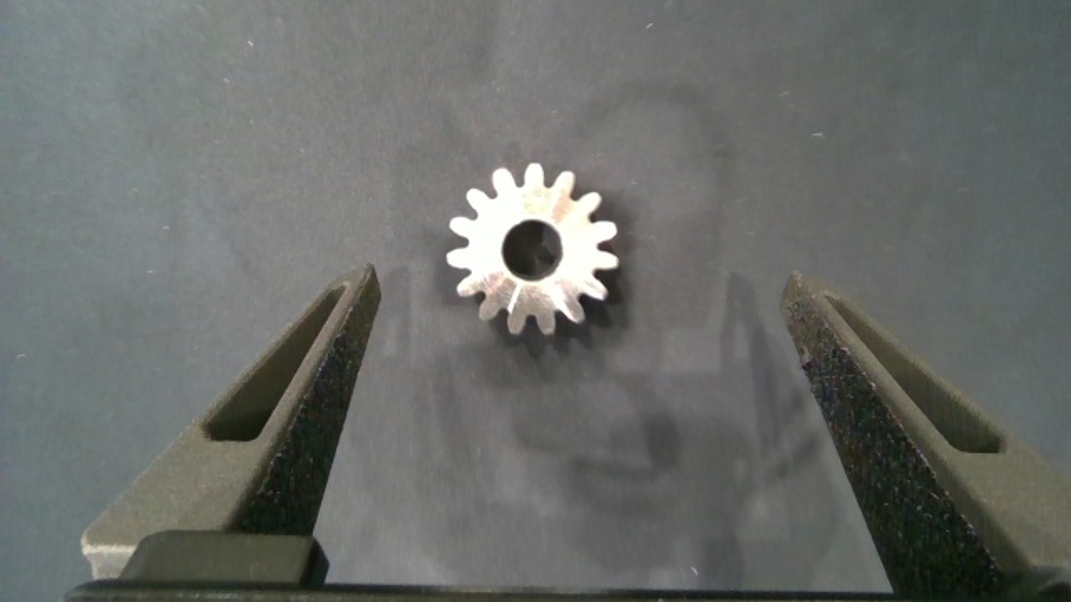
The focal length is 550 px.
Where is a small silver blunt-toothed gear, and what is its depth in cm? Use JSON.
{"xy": [532, 256], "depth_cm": 15.0}
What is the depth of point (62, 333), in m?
0.159
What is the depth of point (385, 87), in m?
0.153
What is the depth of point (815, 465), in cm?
17.3
